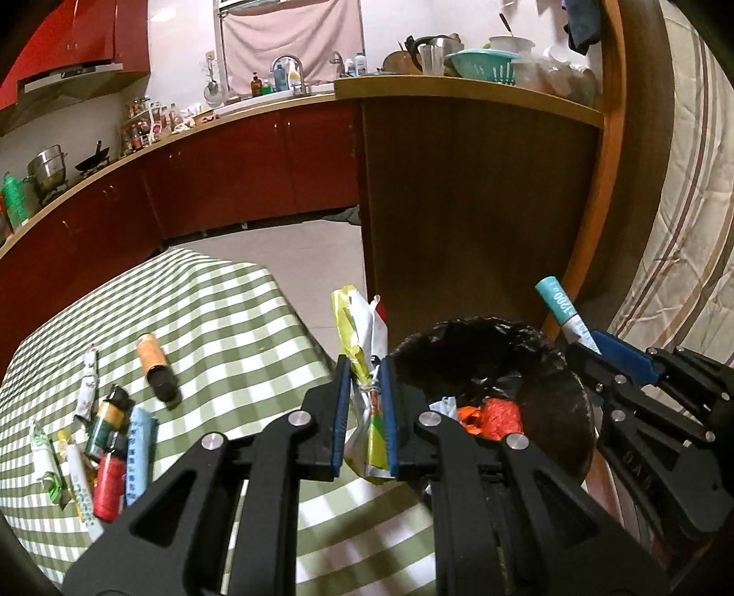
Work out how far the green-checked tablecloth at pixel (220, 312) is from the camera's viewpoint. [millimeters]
About 234 millimeters.

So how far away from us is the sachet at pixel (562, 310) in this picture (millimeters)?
The depth is 142 millimeters.

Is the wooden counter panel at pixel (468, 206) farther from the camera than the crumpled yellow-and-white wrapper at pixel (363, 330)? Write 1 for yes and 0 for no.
1

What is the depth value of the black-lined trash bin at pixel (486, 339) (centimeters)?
Somewhere near 28.8 centimeters.

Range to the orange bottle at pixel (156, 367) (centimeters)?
It's roughly 16.6 centimeters from the lens.

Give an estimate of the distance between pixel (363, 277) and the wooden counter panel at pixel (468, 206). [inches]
30.3 inches or so.

